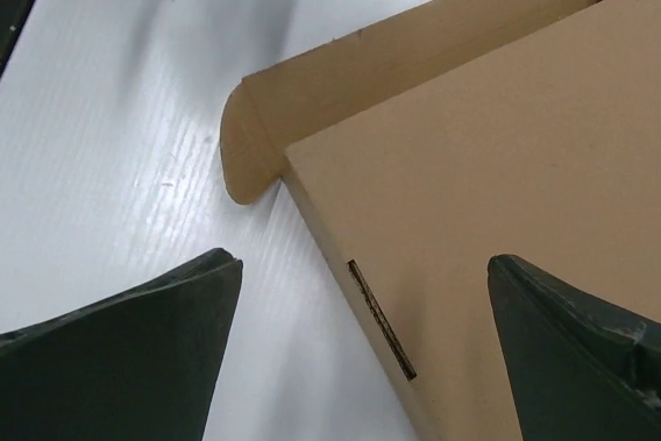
<question>How far ahead of the fingertips, along the gripper's axis, is the box at (x=523, y=189)?</question>
<answer>Approx. 2.9 in.</answer>
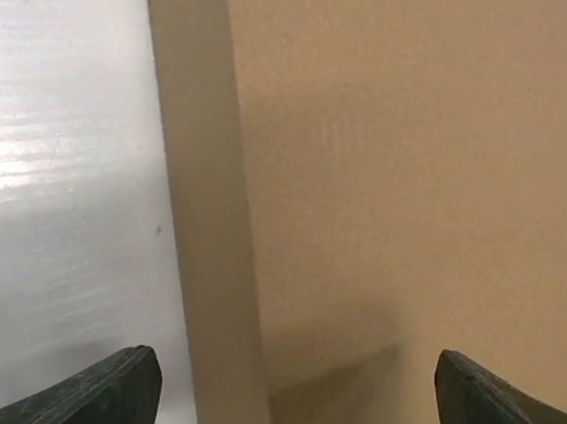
<question>How far ahead of the fingertips, along the gripper's axis, is the box at (x=422, y=161)?</question>
<answer>Approx. 2.2 in.</answer>
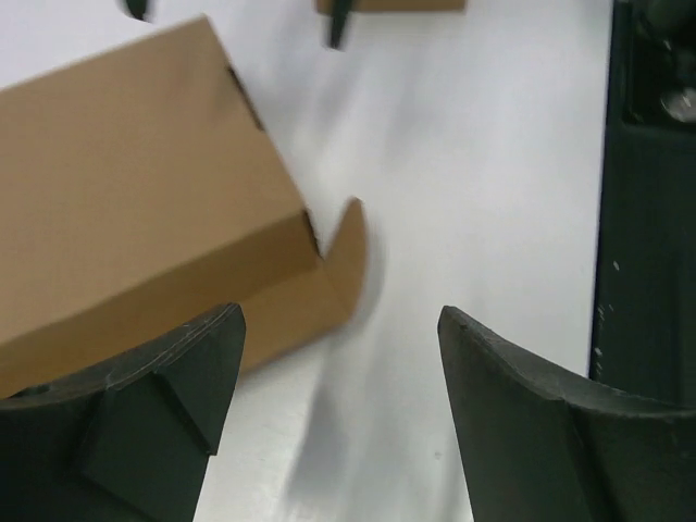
<question>How far ahead of the fingertips, along the gripper's axis, is the box at (x=129, y=185)?</question>
<answer>Approx. 3.9 in.</answer>
